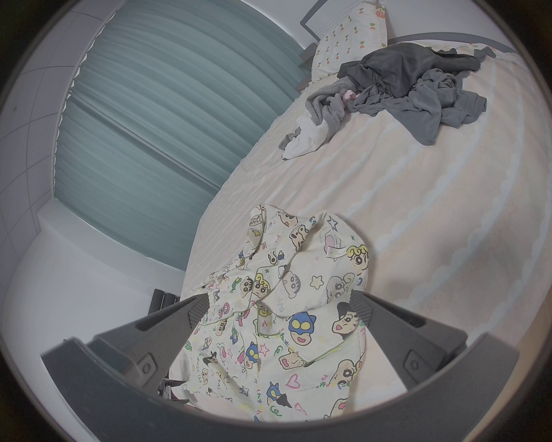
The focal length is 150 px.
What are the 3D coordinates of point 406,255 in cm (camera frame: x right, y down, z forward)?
(15.0, 3.8, 13.4)

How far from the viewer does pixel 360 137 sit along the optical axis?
10.78 inches

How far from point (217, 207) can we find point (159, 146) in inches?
39.13

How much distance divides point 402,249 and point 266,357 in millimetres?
254

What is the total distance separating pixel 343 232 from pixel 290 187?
8.87 inches

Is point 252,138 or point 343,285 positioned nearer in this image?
point 343,285

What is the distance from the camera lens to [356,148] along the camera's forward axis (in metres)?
0.269

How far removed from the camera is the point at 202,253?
2.564 feet

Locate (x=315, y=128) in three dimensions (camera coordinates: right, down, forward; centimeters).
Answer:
(9.9, -23.1, 32.9)

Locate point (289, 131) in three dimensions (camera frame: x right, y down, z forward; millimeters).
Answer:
(67, -427, 640)

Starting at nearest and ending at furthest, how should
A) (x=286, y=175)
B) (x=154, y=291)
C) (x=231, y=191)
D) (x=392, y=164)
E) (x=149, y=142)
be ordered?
(x=392, y=164) → (x=286, y=175) → (x=231, y=191) → (x=149, y=142) → (x=154, y=291)

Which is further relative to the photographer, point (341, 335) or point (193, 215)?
point (193, 215)

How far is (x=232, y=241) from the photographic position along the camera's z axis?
0.529 meters

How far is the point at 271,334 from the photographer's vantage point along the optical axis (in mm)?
205

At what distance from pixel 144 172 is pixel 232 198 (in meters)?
1.331

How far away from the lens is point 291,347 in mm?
167

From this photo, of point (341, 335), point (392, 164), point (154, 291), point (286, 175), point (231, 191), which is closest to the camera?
point (341, 335)

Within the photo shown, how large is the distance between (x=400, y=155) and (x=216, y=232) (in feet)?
2.518

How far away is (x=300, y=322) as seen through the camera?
0.540 ft

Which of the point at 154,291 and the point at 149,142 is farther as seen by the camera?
the point at 154,291

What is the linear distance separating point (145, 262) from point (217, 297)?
92.21 inches

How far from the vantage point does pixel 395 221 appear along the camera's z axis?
16.1 centimetres

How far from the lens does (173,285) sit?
1958mm
